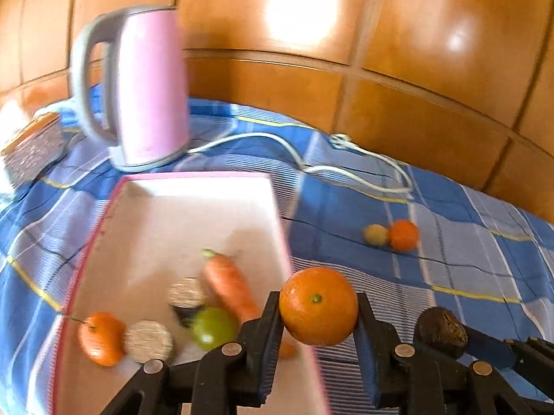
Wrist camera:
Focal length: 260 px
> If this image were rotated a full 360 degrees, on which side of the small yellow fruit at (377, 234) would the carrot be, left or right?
Left
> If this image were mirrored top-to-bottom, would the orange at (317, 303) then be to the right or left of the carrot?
Right
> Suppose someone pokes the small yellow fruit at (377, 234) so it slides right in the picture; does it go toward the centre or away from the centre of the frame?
Away from the centre
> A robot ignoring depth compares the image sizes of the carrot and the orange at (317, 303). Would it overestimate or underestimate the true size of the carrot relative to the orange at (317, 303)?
Underestimate
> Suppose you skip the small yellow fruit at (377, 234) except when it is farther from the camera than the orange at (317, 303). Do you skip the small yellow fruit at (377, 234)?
No
